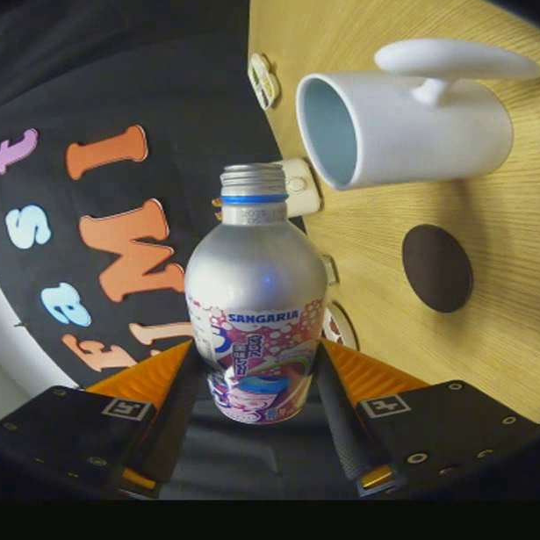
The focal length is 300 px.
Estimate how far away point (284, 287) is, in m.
0.10
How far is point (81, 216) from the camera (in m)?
0.80
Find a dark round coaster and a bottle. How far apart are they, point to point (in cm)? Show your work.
Dark round coaster: at (434, 256), depth ≈ 19.6 cm
Bottle: at (254, 268), depth ≈ 10.4 cm
Offset across the image ≈ 14.3 cm
Depth offset = 19.6 - 10.4 = 9.2 cm
Total distance = √(offset across the image² + depth offset²) = √(14.3² + 9.2²) = 17.0 cm
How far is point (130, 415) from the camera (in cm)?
6.9
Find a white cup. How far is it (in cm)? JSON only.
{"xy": [402, 125], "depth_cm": 8.9}
